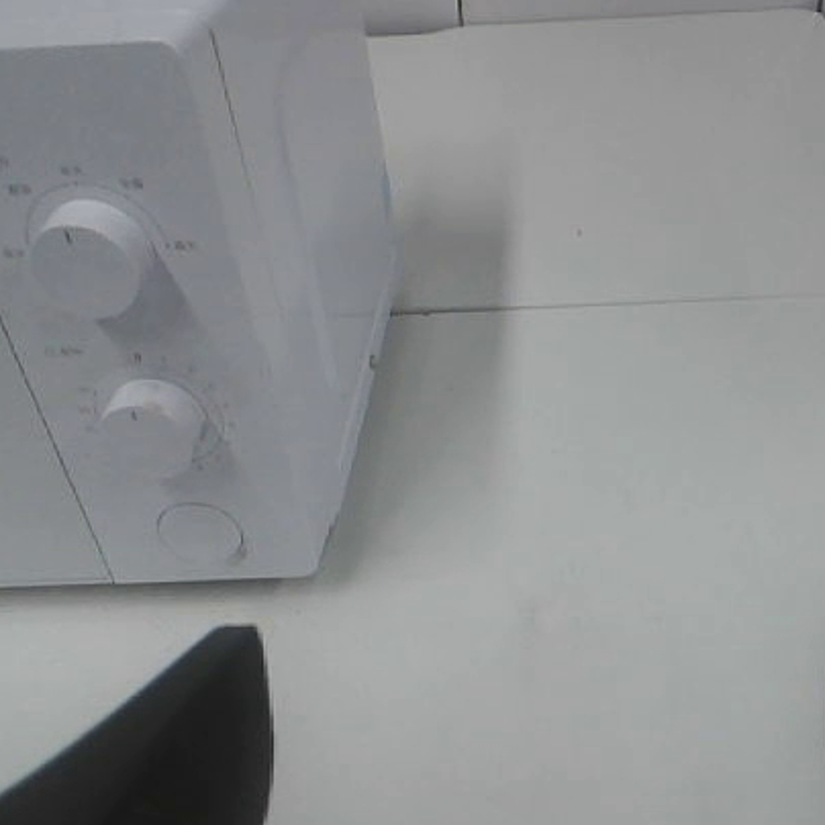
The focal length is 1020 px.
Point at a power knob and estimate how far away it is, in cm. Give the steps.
Pixel: (152, 423)
Edge pixels: (133, 474), (169, 383)
Span in the image = √((169 - 133)² + (474 - 383)²) = 98 px
Physical span ≈ 4.0 cm
Distance = focal length · physical span / span in the image = 1020 · 4.0 / 98 = 41.6 cm
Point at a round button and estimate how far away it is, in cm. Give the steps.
Pixel: (92, 254)
Edge pixels: (60, 301), (125, 212)
Span in the image = √((125 - 60)² + (301 - 212)²) = 110 px
Physical span ≈ 3.8 cm
Distance = focal length · physical span / span in the image = 1020 · 3.8 / 110 = 35.2 cm
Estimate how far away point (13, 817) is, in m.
0.08
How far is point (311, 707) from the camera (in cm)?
42.7
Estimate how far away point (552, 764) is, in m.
0.40
